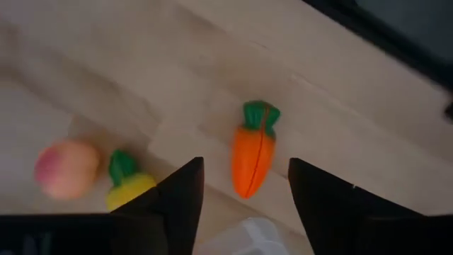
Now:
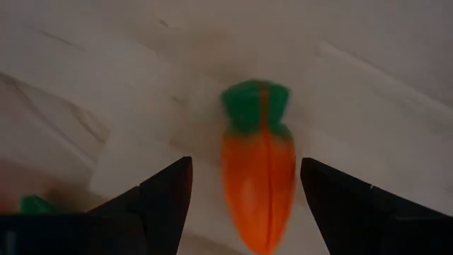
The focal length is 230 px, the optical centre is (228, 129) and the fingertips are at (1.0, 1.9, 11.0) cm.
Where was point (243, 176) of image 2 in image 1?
[243, 155]
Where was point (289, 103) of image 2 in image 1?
[279, 118]
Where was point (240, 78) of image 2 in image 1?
[246, 95]
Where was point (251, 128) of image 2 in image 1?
[254, 128]
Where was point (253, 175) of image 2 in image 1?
[249, 155]
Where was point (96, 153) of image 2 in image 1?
[154, 129]
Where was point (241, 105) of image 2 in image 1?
[252, 115]
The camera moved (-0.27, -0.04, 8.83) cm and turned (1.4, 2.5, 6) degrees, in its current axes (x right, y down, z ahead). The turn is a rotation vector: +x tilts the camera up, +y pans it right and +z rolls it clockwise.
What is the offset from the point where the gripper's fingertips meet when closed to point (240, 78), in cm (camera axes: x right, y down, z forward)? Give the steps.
Match in image 1: (246, 95)
Lens distortion: small, but the point shifts too little to triangulate reliably
Depth by eye ≈ 13.4 cm
Right of the camera = (x − centre x) × depth ÷ focal length = (240 − 228) × 13.4 ÷ 230 = 0.7 cm
Down from the camera = (y − centre y) × depth ÷ focal length = (78 − 129) × 13.4 ÷ 230 = -3.0 cm
From the fingertips = (right, down, depth) − fingertips = (0.7, -3.0, 13.4) − (1.0, 1.9, 11.0) = (-0.3, -4.9, 2.4) cm
Would closing now pinch that exact spot? no
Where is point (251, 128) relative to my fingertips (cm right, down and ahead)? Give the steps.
Match in image 1: (254, 128)
Lens distortion: small
Without the rotation = (254, 128) rotated by (-1.4, -2.5, -6) degrees = (244, 131)
Parallax in x = 244 − 251 = -7 px, too small to triangulate
Depth by eye ≈ 11.2 cm
Right of the camera = (x − centre x) × depth ÷ focal length = (251 − 228) × 11.2 ÷ 230 = 1.1 cm
Down from the camera = (y − centre y) × depth ÷ focal length = (128 − 129) × 11.2 ÷ 230 = 0.0 cm
From the fingertips = (right, down, depth) − fingertips = (1.1, 0.0, 11.2) − (1.0, 1.9, 11.0) = (0.1, -1.9, 0.2) cm
Would closing now pinch that exact spot? maybe
